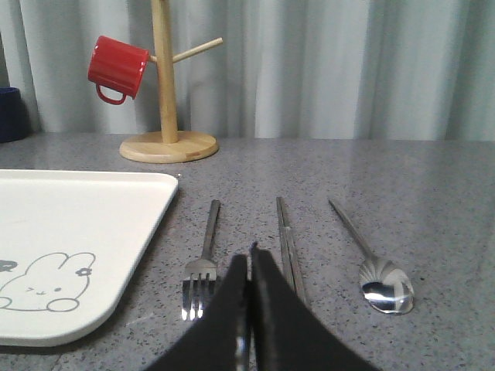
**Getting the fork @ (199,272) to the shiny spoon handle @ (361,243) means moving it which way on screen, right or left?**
right

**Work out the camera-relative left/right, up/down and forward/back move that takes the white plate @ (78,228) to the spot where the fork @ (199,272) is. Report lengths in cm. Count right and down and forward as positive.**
[12.1, 2.4, -7.1]

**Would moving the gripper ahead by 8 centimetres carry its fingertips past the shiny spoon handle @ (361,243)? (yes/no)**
No

